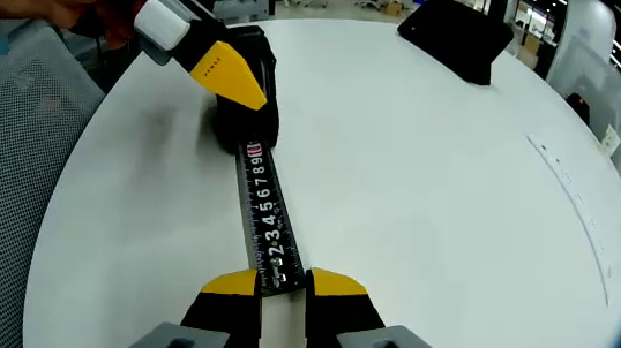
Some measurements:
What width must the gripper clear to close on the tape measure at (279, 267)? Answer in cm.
2.4 cm.
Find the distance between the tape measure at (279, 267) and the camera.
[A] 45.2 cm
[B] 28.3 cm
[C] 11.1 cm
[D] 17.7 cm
[C]
